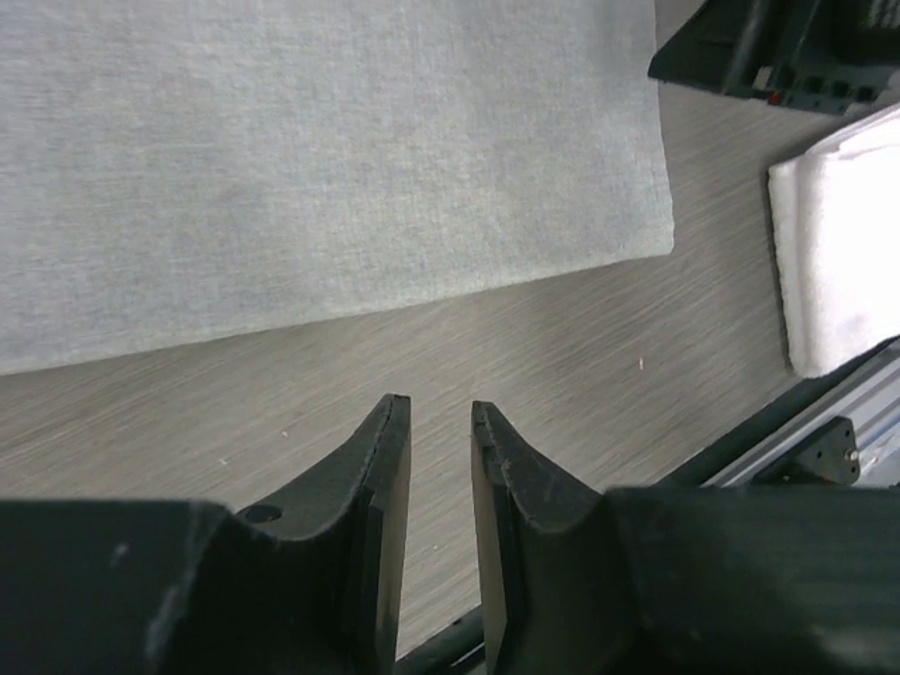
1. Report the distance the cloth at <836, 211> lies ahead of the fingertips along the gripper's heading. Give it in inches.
10.0 inches more.
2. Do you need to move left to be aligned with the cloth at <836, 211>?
nope
